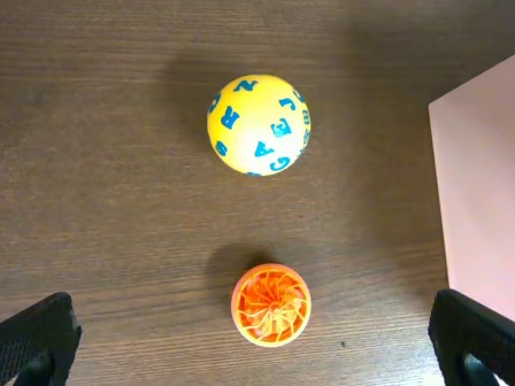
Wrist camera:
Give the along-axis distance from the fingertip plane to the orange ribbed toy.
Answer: 10.4 centimetres
